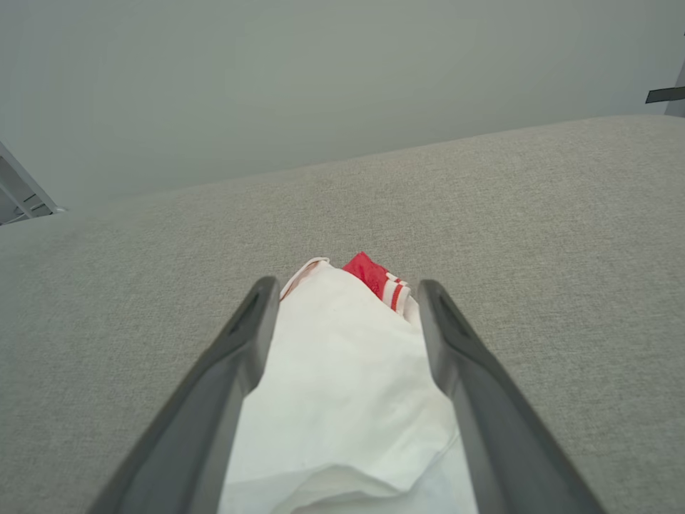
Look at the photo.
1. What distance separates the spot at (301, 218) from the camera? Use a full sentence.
Seen from the camera, the spot at (301, 218) lies at a depth of 0.312m.
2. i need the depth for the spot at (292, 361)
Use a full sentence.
From the lens, the spot at (292, 361) is about 0.169m away.
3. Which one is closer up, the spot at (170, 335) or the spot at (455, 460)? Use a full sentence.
Weighing the spot at (170, 335) against the spot at (455, 460) for camera distance, the nearer is the spot at (455, 460).
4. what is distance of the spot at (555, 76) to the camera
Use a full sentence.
The range from the camera to the spot at (555, 76) is 0.509m.
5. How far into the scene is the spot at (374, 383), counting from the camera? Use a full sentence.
Seen from the camera, the spot at (374, 383) lies at a depth of 0.159m.
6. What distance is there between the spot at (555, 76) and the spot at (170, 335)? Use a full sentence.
The 3D distance between the spot at (555, 76) and the spot at (170, 335) comes to 0.603m.
